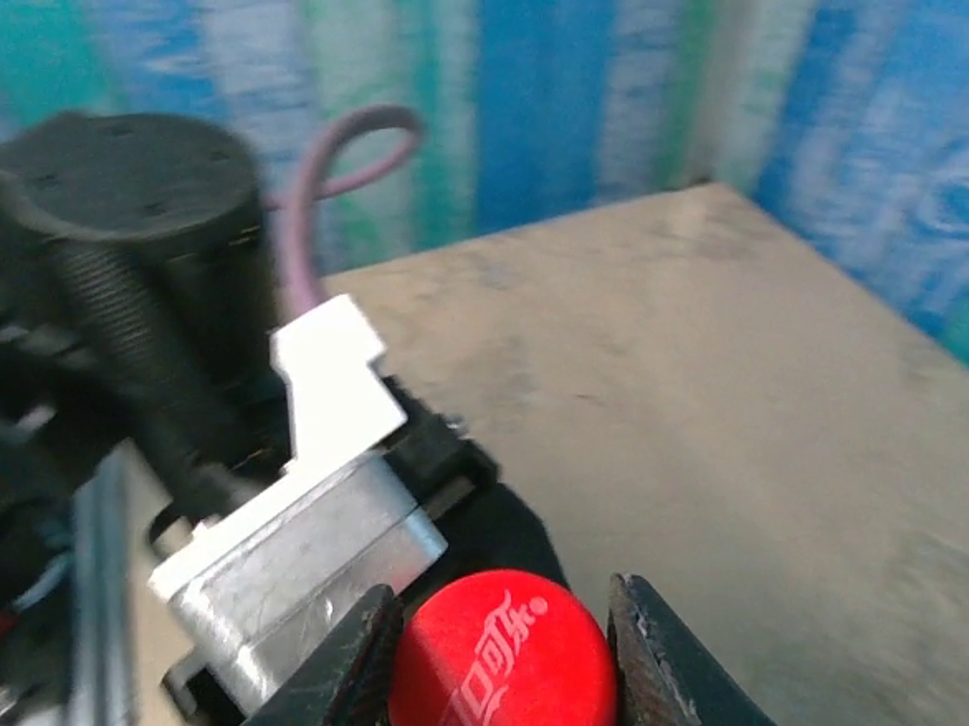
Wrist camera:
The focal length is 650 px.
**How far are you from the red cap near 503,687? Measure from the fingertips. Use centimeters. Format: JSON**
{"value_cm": 1.5}

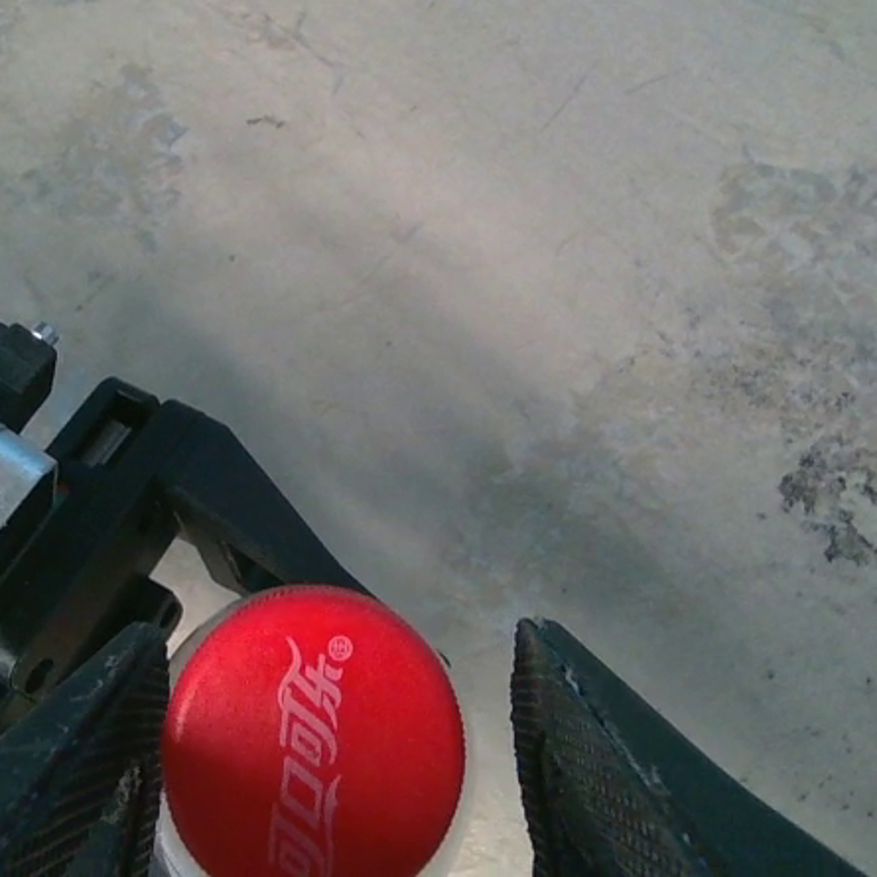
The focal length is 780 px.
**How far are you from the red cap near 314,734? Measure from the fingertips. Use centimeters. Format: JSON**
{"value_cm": 1.6}

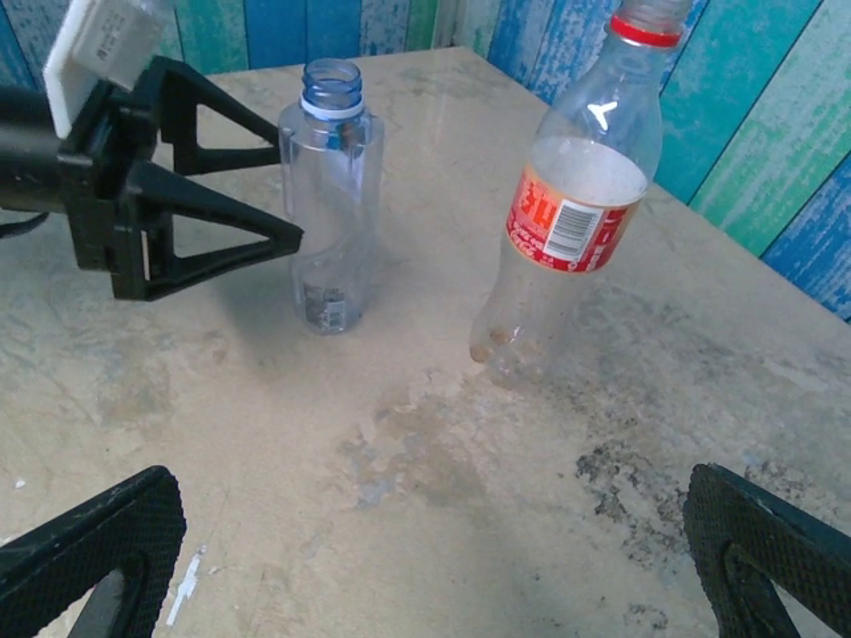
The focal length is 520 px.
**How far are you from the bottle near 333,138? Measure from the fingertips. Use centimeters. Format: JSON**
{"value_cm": 21.5}

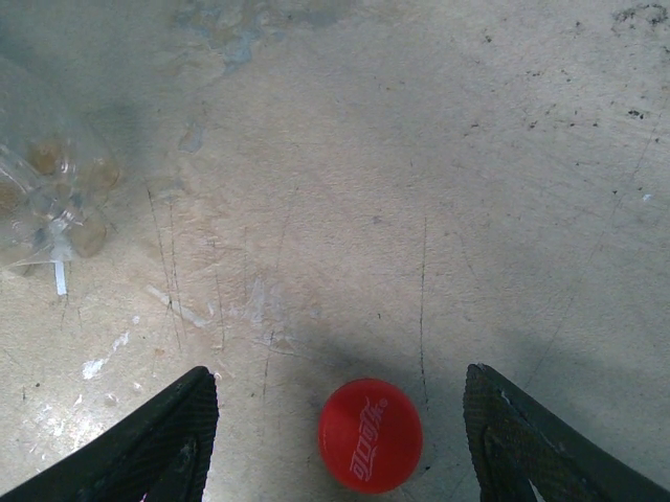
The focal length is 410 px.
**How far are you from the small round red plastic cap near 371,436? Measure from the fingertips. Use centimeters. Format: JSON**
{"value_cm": 2.8}

